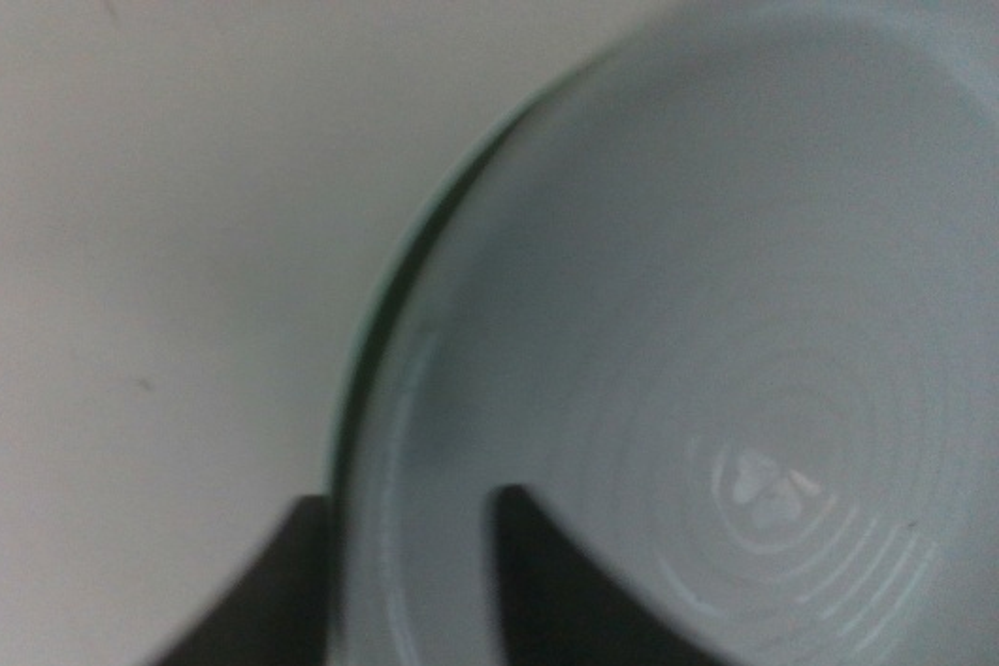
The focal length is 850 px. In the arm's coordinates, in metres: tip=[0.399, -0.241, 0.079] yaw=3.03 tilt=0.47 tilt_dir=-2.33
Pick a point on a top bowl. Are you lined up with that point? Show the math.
Top bowl: at (736, 283)
Going straight down, the gripper lands at: (368, 502)
Gap right in the image ≈ 0.080 m
Gap up in the image ≈ 0.037 m
Image right, in the arm's axes = (cos(yaw), sin(yaw)) = (cos(3.03), sin(3.03)) = (-0.994, 0.111)
Image up, in the arm's axes = (-sin(yaw), cos(yaw)) = (-0.111, -0.994)
Move = gap right × image right + gap up × image up = 0.080 × (-0.994, 0.111) + 0.037 × (-0.111, -0.994) = (-0.084, -0.028) m
Target = tip + move = (0.399, -0.241) + (-0.084, -0.028) = (0.315, -0.269) m
Length of the move = √((-0.084)² + (-0.028)²) = 0.089 m
Lined up (within 0.02 m)? 0.089 ≥ 0.02, so no
